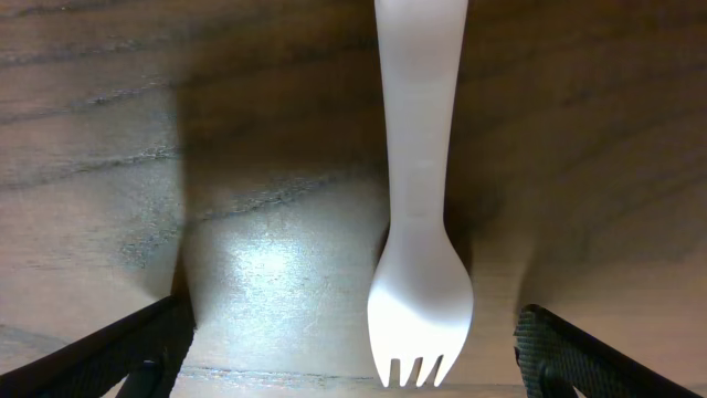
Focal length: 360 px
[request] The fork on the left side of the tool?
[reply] no
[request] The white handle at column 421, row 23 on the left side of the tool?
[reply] no
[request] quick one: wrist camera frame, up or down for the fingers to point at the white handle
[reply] up
